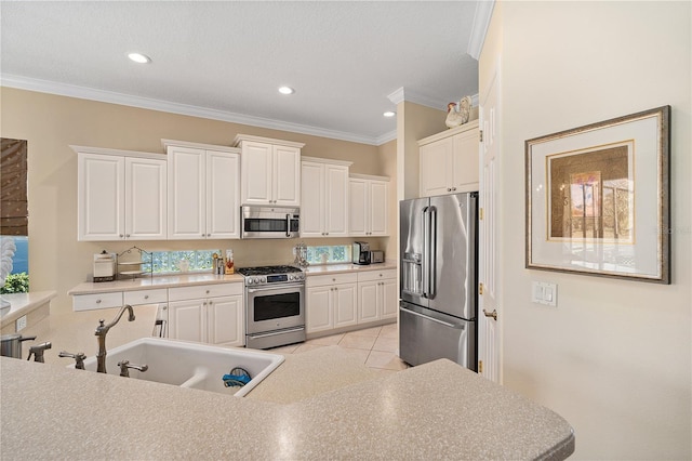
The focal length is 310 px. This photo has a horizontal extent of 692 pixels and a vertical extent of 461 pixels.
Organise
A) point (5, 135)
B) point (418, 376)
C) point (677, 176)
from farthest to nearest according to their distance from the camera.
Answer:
point (5, 135) → point (677, 176) → point (418, 376)

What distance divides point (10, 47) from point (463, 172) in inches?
156

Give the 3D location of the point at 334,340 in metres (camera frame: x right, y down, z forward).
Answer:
(-0.14, 1.39, 3.95)

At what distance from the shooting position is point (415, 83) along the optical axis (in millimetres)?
3162

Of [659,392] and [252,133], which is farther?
[252,133]

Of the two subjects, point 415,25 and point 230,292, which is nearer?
point 415,25

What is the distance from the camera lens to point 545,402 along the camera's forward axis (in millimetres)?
1487

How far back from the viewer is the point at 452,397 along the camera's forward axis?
2.06 ft

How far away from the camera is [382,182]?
4836 mm

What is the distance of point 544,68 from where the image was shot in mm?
1489

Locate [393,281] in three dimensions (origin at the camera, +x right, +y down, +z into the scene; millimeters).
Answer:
(680, 742, 4496)

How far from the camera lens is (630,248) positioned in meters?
1.17

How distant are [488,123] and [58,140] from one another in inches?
159

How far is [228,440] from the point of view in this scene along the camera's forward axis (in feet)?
1.61

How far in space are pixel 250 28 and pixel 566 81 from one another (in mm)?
2098

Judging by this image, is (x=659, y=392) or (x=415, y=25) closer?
(x=659, y=392)

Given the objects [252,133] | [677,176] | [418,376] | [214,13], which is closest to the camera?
[418,376]

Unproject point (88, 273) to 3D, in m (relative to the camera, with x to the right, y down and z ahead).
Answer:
(-2.72, 0.45, 3.28)

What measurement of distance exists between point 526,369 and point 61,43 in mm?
3951

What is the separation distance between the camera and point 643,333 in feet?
3.80

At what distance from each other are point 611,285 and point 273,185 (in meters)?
3.33

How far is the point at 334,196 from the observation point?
4.36 metres

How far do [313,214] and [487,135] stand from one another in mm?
2598
